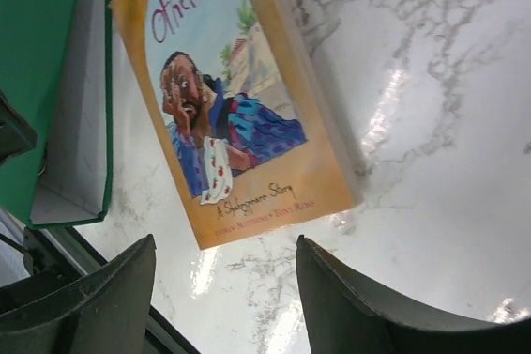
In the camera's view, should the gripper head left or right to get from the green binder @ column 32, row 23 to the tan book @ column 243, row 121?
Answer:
Right.
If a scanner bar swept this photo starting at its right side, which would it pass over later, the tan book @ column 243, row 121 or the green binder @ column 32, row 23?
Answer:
The green binder.
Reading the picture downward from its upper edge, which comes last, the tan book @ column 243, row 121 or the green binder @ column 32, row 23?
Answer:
The tan book.
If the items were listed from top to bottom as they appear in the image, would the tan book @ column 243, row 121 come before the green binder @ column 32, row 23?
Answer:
No.
